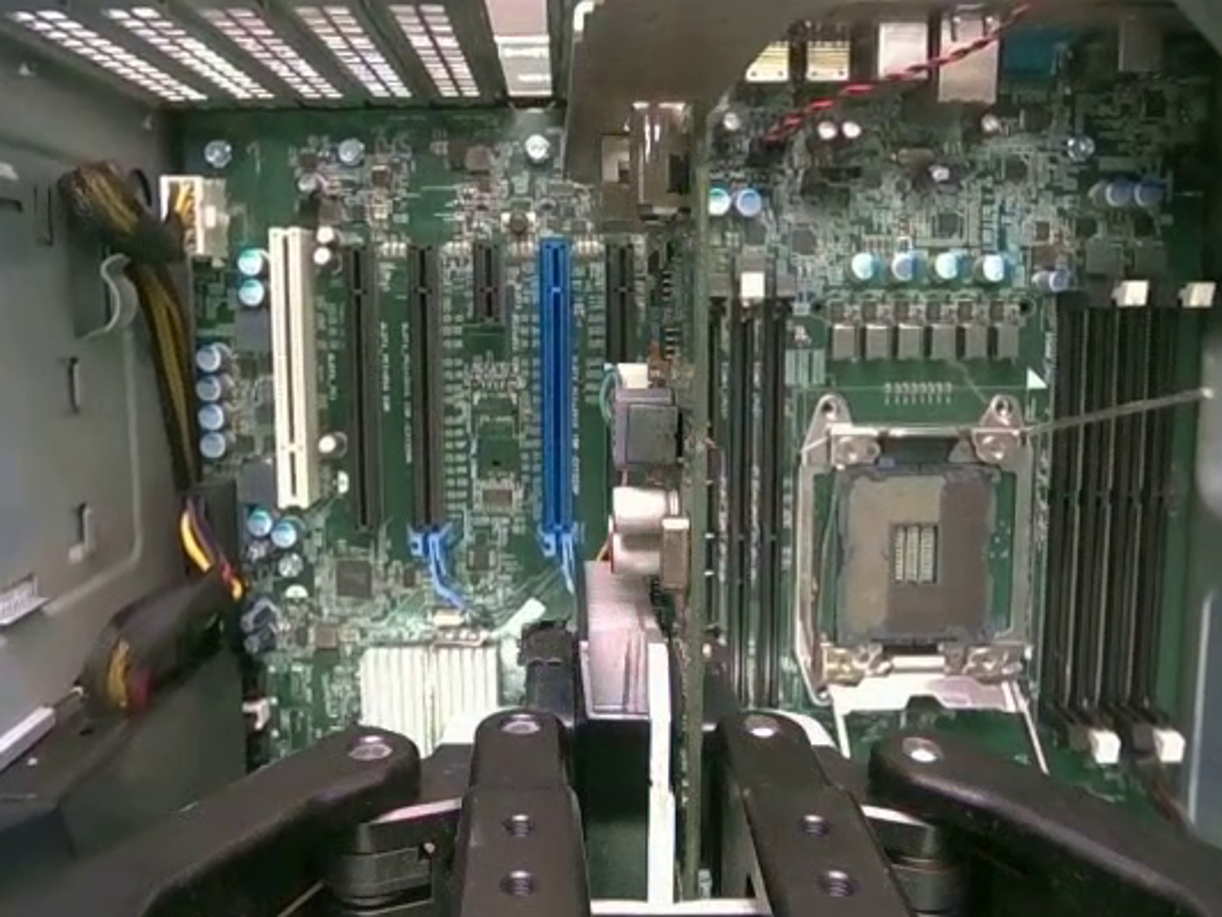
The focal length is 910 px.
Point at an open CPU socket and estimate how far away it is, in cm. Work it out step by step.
Position in the image: (919, 545)
Endpoints: (915, 426), (915, 692)
Size in pixels = 692 - 426 = 266 px
Physical size ≈ 8.5 cm
Distance from the camera = focal length * physical size / size in pixels = 910 * 8.5 / 266 = 29.1 cm
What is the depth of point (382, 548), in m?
0.292
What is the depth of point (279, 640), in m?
0.296
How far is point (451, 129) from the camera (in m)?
0.282
